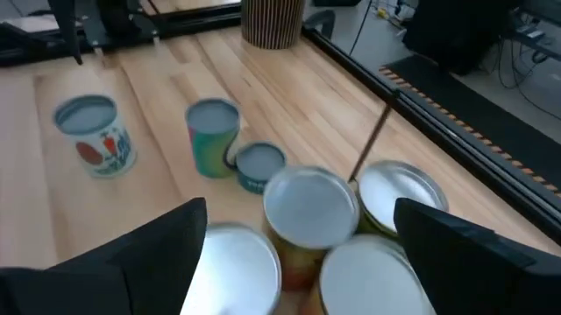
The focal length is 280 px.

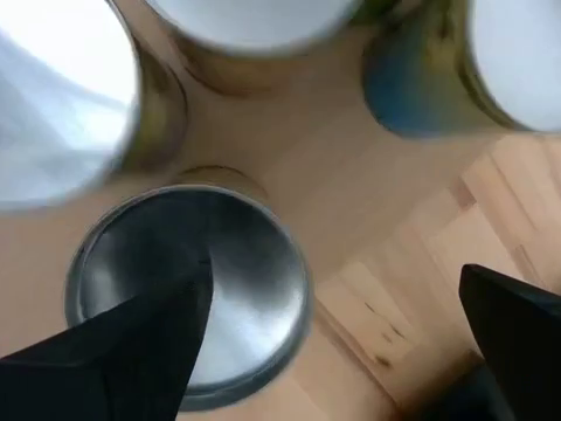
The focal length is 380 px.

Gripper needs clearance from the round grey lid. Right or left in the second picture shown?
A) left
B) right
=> B
